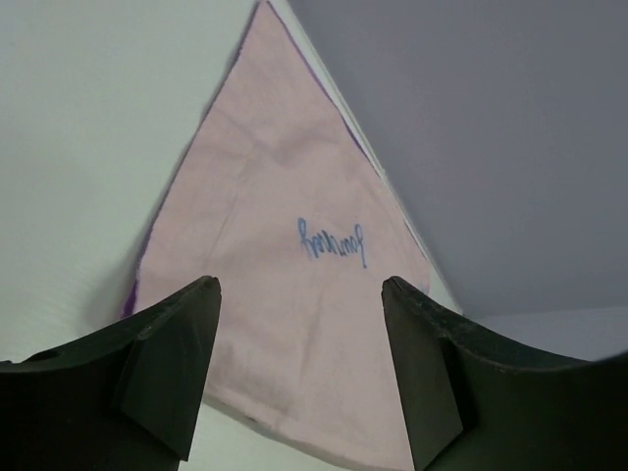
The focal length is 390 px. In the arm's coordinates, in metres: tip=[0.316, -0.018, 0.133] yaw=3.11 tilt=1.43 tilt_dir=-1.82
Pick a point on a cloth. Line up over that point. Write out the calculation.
Cloth: pixel (278, 208)
Going straight down, the gripper lands at: (116, 322)
Offset right in the picture ≈ 0.135 m
Offset up in the picture ≈ 0.135 m
Picture right, in the arm's axes = (cos(yaw), sin(yaw)) = (cos(3.11), sin(3.11)) = (-1.000, 0.032)
Picture up, in the arm's axes = (-sin(yaw), cos(yaw)) = (-0.032, -1.000)
Move = offset right × picture right + offset up × picture up = 0.135 × (-1.000, 0.032) + 0.135 × (-0.032, -1.000) = (-0.139, -0.131) m
New position = tip + move = (0.316, -0.018) + (-0.139, -0.131) = (0.177, -0.149) m
Length of the move = √((-0.139)² + (-0.131)²) = 0.191 m
Lined up before moving (within 0.02 m)? 0.191 ≥ 0.02, so no
